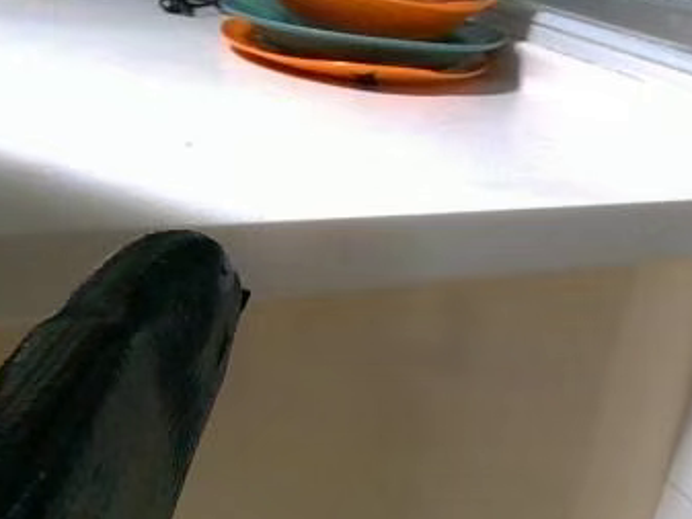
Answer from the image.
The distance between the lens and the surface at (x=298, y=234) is 35 centimetres.
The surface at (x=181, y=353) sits 8 centimetres from the camera.
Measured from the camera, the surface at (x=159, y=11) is 81 centimetres away.
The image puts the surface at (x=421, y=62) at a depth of 62 centimetres.
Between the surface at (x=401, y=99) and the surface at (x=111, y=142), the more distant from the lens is the surface at (x=401, y=99).
